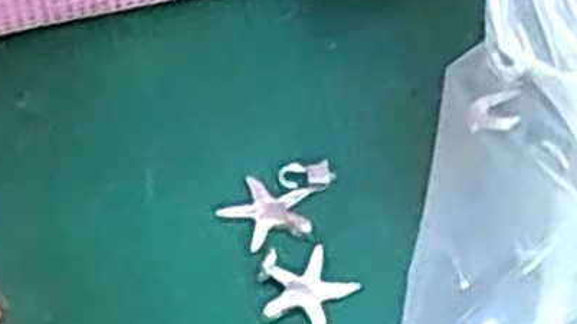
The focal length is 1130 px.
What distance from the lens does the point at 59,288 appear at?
0.340 meters

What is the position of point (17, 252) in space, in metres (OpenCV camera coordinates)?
(-0.082, 0.028, 0.348)

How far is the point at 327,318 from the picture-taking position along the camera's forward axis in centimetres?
33.5

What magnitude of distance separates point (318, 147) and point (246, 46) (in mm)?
55

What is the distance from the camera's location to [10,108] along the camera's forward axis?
38.5 centimetres

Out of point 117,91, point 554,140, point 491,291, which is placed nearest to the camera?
point 491,291

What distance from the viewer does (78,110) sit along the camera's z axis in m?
0.387

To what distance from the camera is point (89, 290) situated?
1.119 feet

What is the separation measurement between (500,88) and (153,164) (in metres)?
0.115

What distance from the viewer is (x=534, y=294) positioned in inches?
11.43

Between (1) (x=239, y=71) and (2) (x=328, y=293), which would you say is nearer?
(2) (x=328, y=293)

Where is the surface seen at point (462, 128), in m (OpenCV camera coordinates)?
(0.052, -0.010, 0.337)

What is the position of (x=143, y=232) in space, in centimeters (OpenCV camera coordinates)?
(-4.5, 2.2, 35.3)

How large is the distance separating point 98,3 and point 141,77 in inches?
1.19

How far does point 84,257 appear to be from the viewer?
1.138 feet

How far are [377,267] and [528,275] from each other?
0.216 feet

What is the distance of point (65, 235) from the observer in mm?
352

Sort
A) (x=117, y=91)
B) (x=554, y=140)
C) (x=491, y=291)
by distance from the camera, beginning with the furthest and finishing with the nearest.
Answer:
(x=117, y=91), (x=554, y=140), (x=491, y=291)

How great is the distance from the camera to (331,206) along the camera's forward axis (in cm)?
36.1

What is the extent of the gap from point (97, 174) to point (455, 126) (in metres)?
0.118

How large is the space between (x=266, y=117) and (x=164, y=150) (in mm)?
36

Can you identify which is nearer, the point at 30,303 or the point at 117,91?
the point at 30,303

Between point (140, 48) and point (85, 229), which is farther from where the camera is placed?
point (140, 48)
